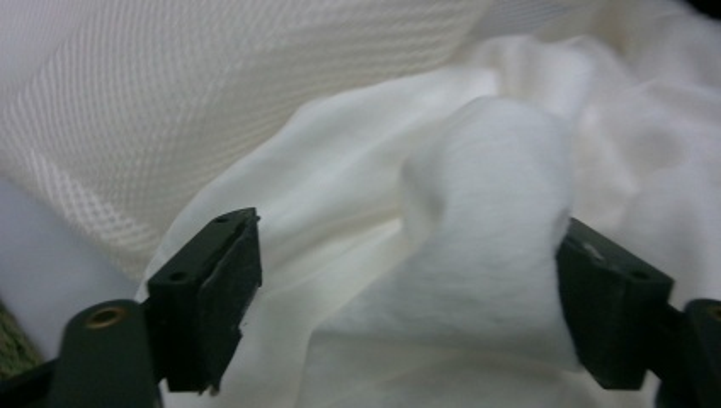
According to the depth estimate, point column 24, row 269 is 18.5 centimeters from the camera.
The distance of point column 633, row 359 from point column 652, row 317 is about 0.9 centimeters.
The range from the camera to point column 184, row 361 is 6.8 centimeters.
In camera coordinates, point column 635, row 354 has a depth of 6.6 centimeters.
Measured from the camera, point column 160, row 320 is 6.8 centimeters away.
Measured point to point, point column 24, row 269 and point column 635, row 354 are 25.0 centimeters apart.
